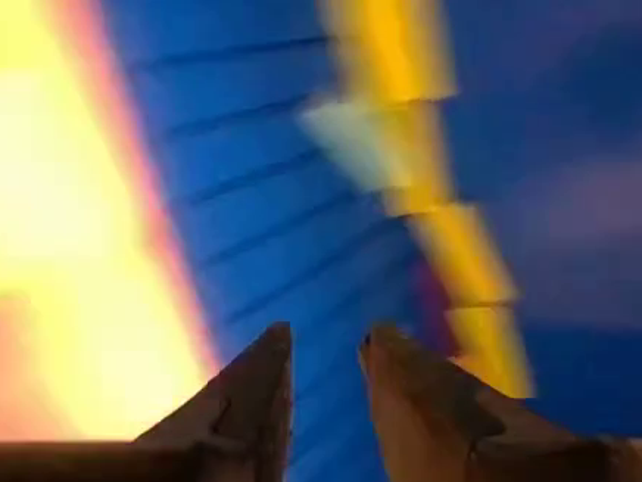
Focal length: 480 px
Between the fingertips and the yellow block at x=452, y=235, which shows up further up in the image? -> The yellow block at x=452, y=235 is further up in the image.
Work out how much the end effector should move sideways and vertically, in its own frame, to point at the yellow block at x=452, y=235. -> It's 0.106 m to the right and 0.046 m down.
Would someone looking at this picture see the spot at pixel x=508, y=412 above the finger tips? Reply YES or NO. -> NO.
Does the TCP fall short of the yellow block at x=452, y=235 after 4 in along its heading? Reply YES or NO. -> YES
